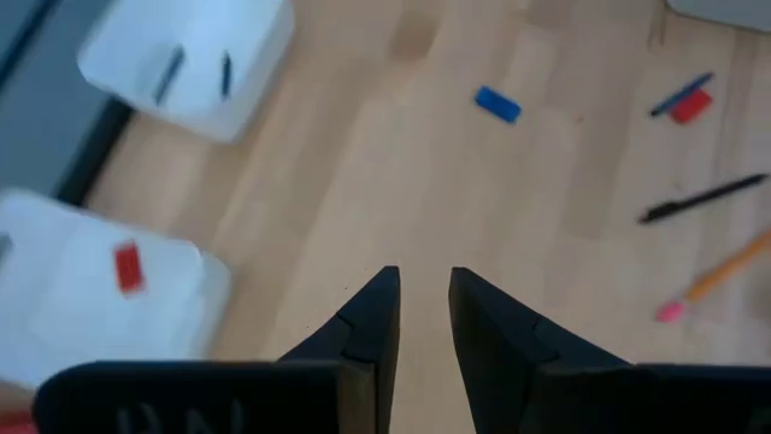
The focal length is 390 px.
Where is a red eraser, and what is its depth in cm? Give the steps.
Position in the image: (128, 268)
Edge pixels: (124, 243), (131, 293)
Apparent span = √((131 − 124)² + (293 − 243)²) = 50 px
Physical span ≈ 5.1 cm
Depth = focal length × physical span ÷ apparent span = 390 × 5.1 ÷ 50 = 39.8 cm
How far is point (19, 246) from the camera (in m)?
0.356
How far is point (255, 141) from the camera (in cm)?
42.7
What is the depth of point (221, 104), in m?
0.369
